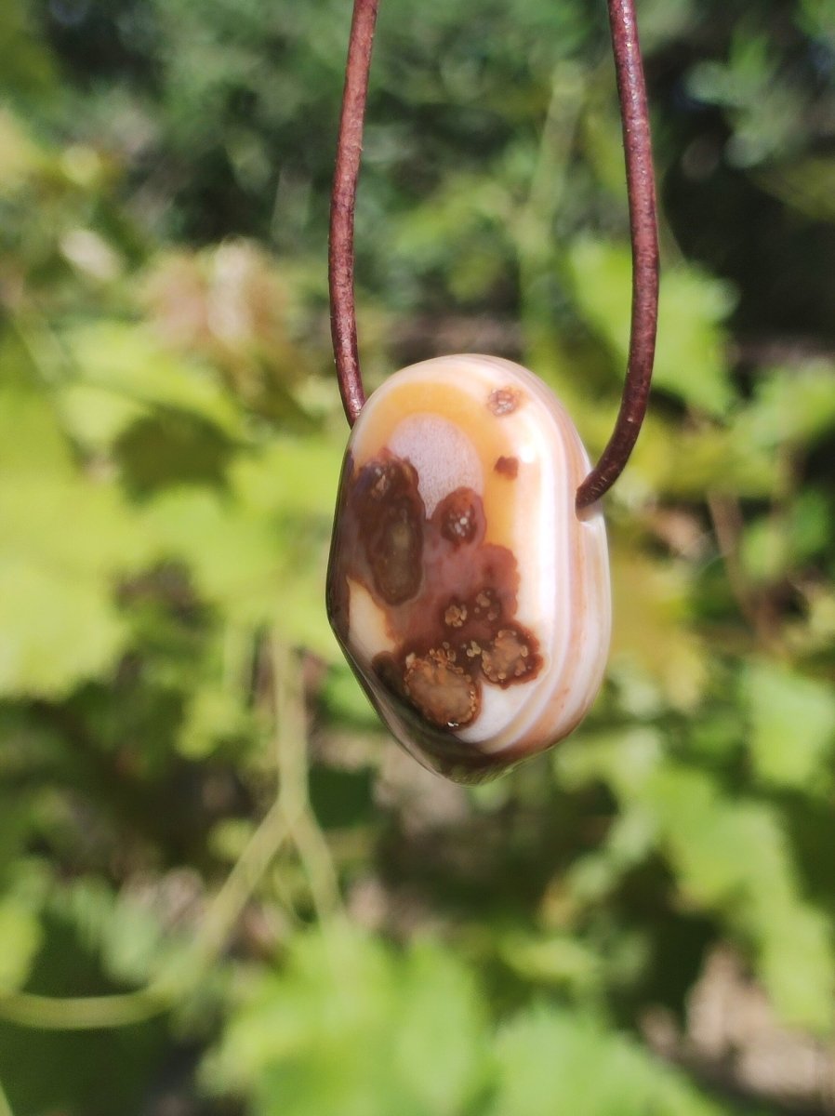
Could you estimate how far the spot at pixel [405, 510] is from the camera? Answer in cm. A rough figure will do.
11 cm.
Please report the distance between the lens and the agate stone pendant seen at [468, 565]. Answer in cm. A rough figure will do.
11 cm.
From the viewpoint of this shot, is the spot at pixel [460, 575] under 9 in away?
Yes.
